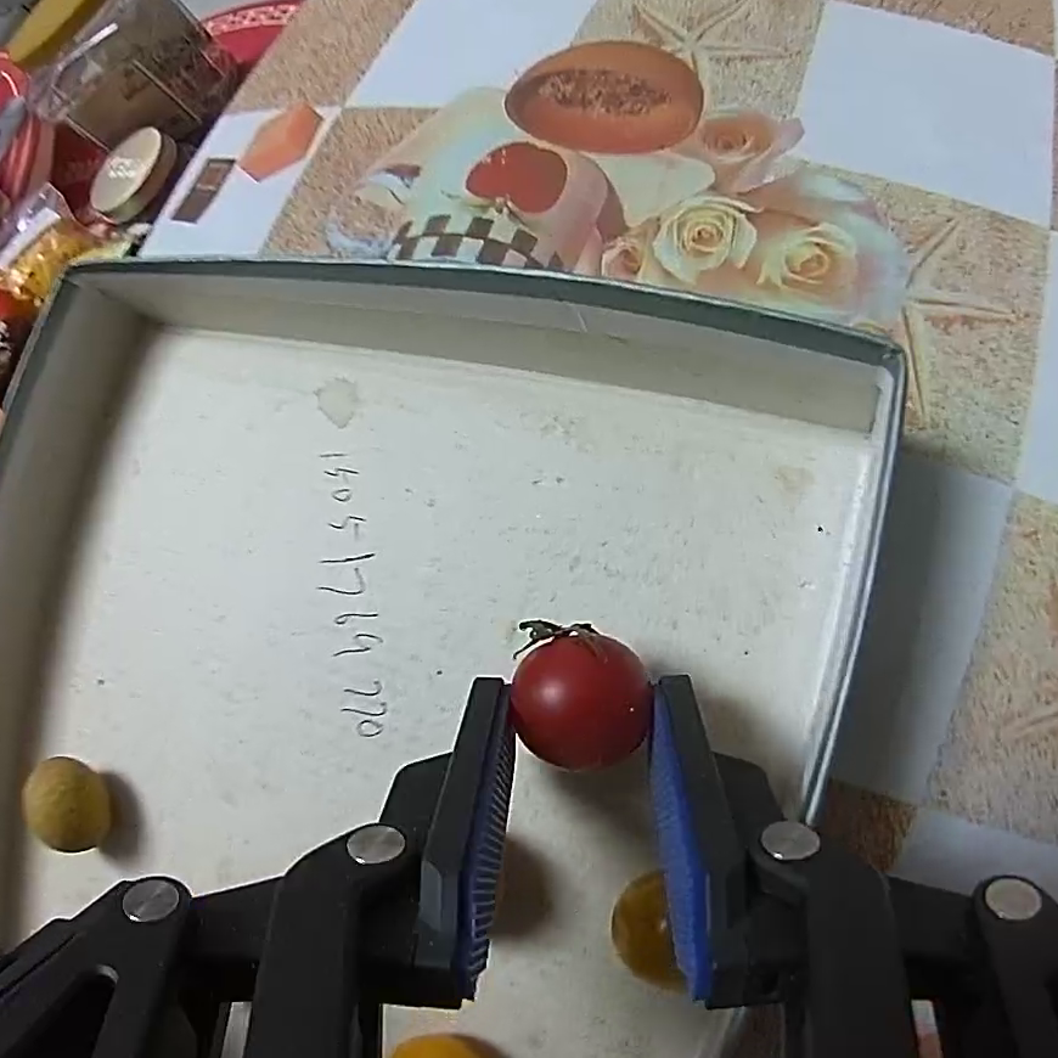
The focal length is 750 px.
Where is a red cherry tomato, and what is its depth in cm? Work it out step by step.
Pixel: (583, 696)
Endpoints: (580, 624), (580, 769)
Size in pixels = 769 - 624 = 145 px
Physical size ≈ 2.3 cm
Distance = focal length × physical size / size in pixels = 750 × 2.3 / 145 = 11.9 cm
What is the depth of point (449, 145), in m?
0.181
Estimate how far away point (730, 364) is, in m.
0.128
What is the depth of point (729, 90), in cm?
16.4
